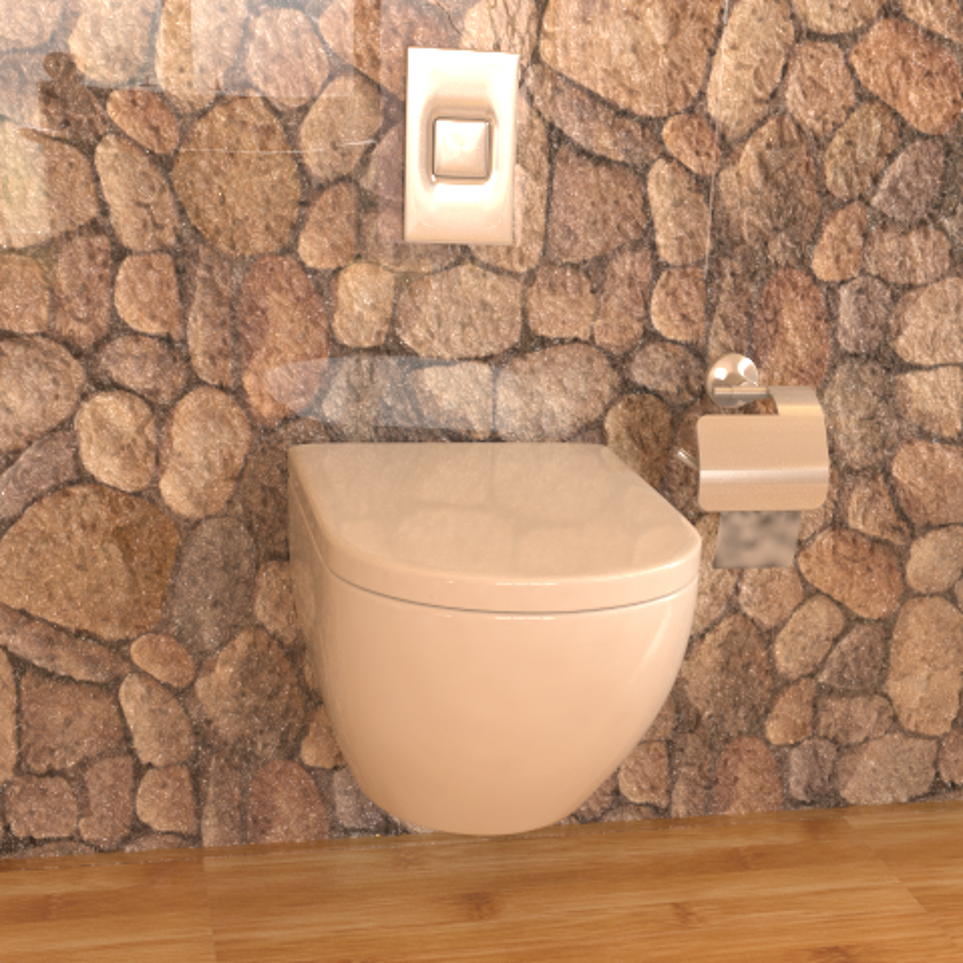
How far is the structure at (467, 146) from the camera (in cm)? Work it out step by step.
Opposite edges: (463, 51), (459, 243)
Physical size ≈ 20.7 cm
Size in pixels = √((463 - 459)² + (243 - 51)²) = 192 px
Focal length ≈ 1780 px
Depth = focal length × physical size / size in pixels = 1780 × 20.7 / 192 = 191.9 cm
